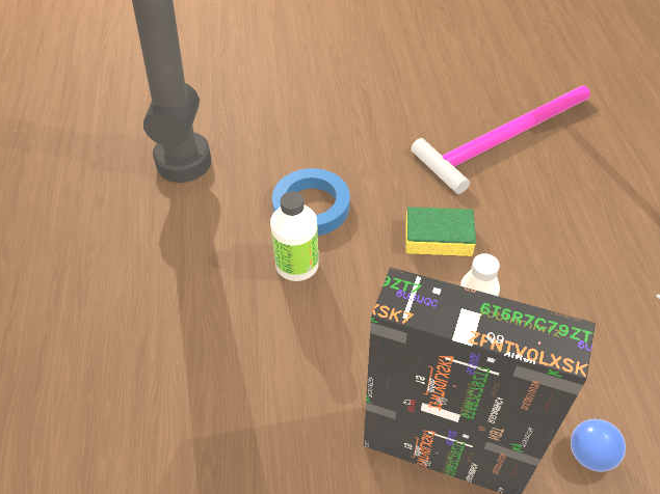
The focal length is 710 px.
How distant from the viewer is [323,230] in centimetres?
102.8

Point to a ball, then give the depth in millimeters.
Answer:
(598, 444), 777 millimeters

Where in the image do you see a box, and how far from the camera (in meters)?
(470,380), 0.637 meters

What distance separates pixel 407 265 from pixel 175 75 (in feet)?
1.37

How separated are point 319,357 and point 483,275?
238 millimetres

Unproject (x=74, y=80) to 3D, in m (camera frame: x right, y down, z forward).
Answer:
(-0.464, -0.303, 1.269)

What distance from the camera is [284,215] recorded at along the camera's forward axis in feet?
2.97

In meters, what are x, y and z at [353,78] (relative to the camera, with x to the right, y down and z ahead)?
(0.042, -0.299, 1.258)

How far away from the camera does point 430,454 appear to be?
78.4 centimetres

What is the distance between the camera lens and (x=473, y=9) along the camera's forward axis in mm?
1380

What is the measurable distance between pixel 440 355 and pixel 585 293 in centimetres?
42.3

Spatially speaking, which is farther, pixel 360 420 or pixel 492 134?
pixel 492 134

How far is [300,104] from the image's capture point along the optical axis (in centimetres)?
121.7

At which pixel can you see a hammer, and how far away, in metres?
(491, 139), 1.120 metres

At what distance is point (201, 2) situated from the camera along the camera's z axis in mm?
1417

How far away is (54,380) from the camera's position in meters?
0.89

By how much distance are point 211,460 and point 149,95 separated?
687mm

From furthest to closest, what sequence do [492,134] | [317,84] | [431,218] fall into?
[317,84] → [492,134] → [431,218]

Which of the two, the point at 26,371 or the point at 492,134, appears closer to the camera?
the point at 26,371

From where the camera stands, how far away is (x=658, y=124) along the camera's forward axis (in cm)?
117.0
